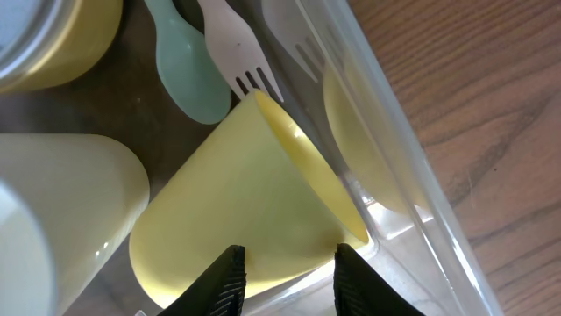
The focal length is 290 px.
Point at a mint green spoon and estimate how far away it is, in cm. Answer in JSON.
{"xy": [195, 84], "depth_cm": 14.7}
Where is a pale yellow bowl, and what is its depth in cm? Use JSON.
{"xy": [254, 196], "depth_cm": 9.7}
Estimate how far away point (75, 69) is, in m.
0.136
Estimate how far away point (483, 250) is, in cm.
17.0
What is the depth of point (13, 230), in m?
0.076
